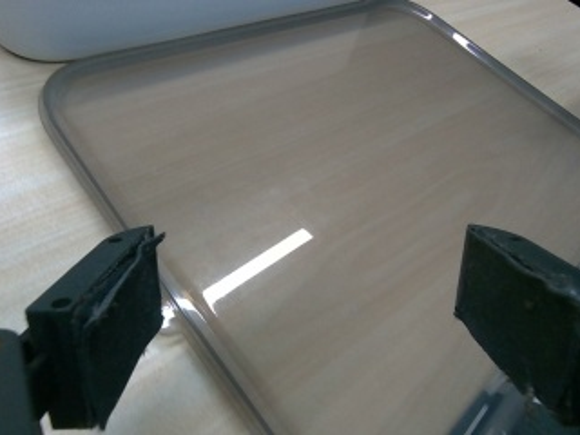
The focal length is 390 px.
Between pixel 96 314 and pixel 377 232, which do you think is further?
pixel 377 232

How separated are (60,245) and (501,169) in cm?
25.2

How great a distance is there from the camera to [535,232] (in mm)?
229

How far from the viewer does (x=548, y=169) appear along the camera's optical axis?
0.274 meters

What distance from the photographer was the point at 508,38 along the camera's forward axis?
397mm

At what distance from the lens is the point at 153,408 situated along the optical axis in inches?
4.77

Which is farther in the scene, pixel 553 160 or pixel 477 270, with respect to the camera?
pixel 553 160

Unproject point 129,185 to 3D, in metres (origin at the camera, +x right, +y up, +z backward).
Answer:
(-0.069, 0.014, -0.167)

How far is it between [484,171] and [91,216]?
0.225 meters

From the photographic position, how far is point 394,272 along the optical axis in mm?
181

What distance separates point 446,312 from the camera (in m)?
0.177

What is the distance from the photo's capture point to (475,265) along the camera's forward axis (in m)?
0.089

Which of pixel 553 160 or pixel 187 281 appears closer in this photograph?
pixel 187 281

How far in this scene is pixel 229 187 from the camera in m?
0.182

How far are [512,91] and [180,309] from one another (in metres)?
0.323

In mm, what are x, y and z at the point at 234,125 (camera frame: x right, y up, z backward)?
(-29, 48, -207)
